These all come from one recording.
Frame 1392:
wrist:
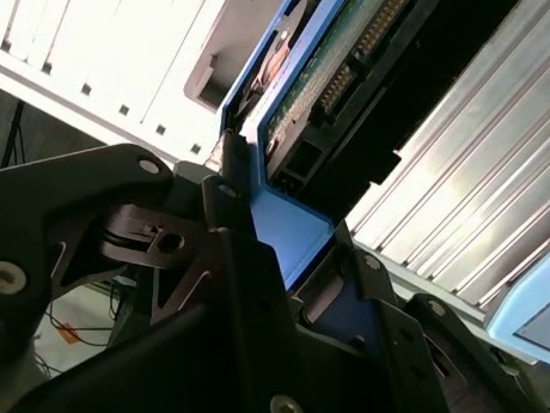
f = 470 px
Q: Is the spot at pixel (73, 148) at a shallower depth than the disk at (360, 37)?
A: no
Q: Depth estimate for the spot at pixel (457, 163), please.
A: The camera's distance to the spot at pixel (457, 163) comes out to 0.504m.
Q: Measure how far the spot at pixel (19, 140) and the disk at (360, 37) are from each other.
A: The 3D distance between the spot at pixel (19, 140) and the disk at (360, 37) comes to 1.273m.
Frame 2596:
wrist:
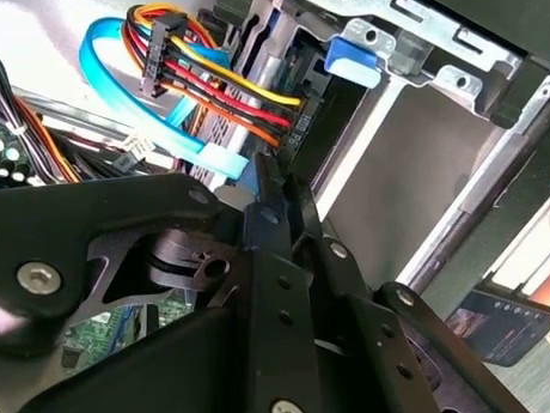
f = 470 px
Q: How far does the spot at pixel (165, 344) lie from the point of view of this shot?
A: The photo places the spot at pixel (165, 344) at a depth of 0.075m.
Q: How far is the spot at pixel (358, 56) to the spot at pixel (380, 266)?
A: Measured point to point, the spot at pixel (358, 56) and the spot at pixel (380, 266) are 0.121m apart.
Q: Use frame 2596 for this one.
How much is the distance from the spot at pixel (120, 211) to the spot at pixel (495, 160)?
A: distance from the spot at pixel (120, 211) to the spot at pixel (495, 160) is roughly 0.128m
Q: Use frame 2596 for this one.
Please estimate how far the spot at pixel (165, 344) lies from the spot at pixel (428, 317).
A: The distance separating the spot at pixel (165, 344) and the spot at pixel (428, 317) is roughly 0.067m.
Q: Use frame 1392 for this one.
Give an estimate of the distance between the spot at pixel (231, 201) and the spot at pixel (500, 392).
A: Measured in 3D, the distance from the spot at pixel (231, 201) to the spot at pixel (500, 392) is 0.072m.
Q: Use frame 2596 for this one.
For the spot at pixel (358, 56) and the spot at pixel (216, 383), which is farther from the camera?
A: Checking the spot at pixel (358, 56) against the spot at pixel (216, 383), the farther from the camera turns out to be the spot at pixel (358, 56).
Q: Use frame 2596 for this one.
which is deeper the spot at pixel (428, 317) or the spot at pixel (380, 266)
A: Checking the spot at pixel (428, 317) against the spot at pixel (380, 266), the farther from the camera turns out to be the spot at pixel (380, 266).
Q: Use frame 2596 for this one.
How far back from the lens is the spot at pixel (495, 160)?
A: The depth of the spot at pixel (495, 160) is 0.165m.
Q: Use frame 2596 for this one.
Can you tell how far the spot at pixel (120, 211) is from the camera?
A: Along the camera's viewing axis, the spot at pixel (120, 211) is 0.093m out.
